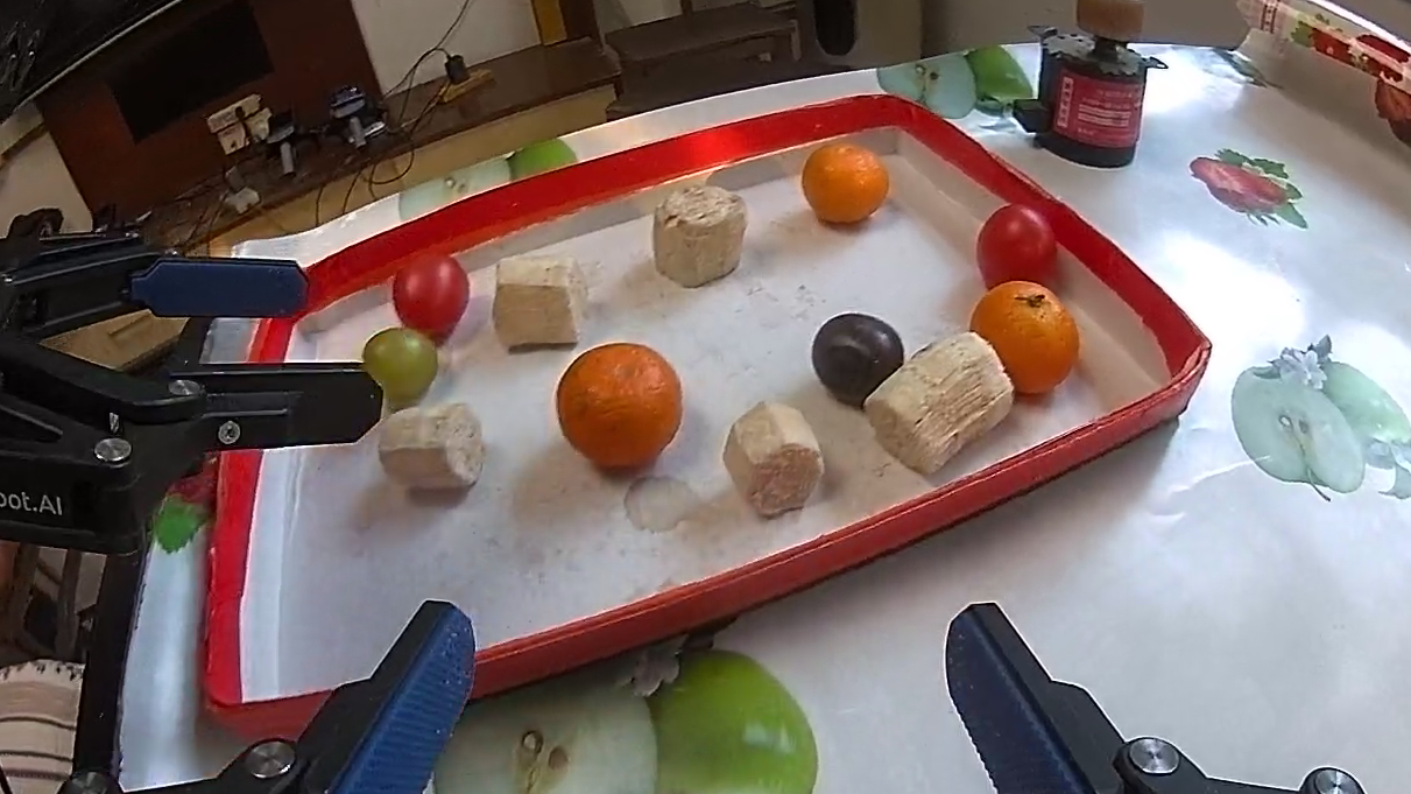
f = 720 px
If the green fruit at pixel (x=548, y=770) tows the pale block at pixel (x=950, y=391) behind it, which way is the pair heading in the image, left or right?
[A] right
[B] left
[B]
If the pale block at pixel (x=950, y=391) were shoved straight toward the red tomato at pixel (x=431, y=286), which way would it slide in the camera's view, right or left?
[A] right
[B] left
[B]
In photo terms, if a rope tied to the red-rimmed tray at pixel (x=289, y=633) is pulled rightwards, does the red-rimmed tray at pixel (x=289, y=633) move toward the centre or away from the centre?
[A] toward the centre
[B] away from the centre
[A]
